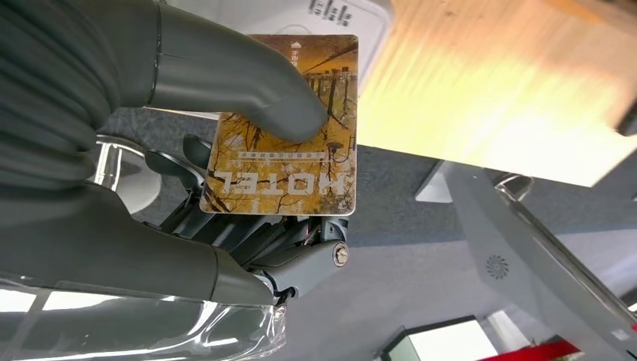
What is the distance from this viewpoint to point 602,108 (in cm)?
32.9
